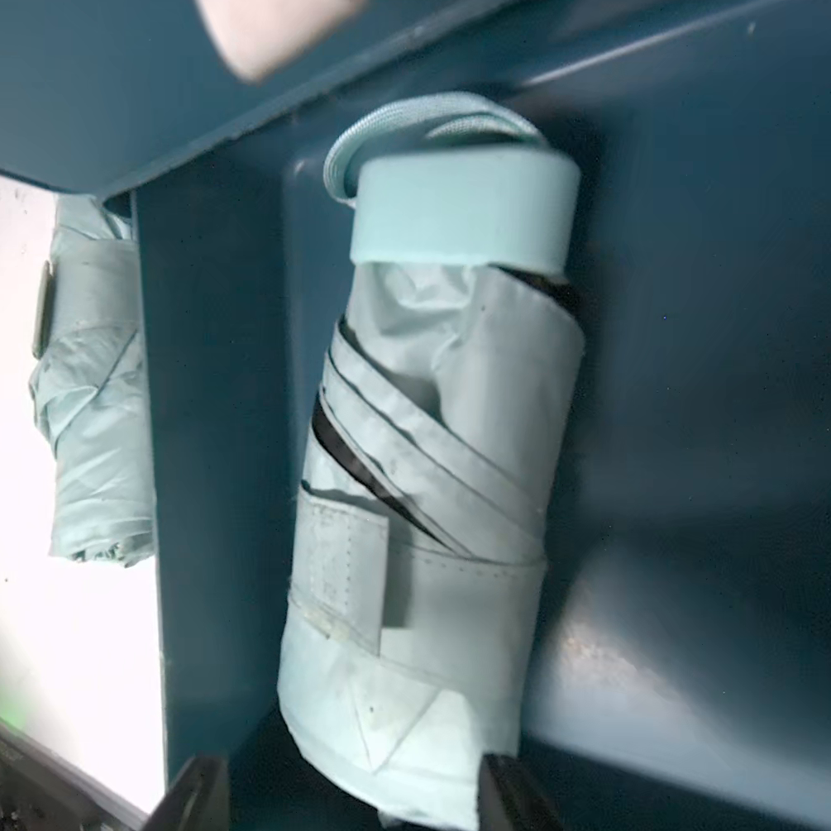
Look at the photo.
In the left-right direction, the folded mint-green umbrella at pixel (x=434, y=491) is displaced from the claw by 2.0 centimeters right.
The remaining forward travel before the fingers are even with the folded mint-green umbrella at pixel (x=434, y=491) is 4.8 centimeters.
